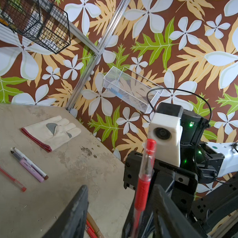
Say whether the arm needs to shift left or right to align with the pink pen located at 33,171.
Left.
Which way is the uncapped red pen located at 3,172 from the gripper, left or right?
Left.
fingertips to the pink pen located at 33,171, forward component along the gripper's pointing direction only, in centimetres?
20.2 cm.
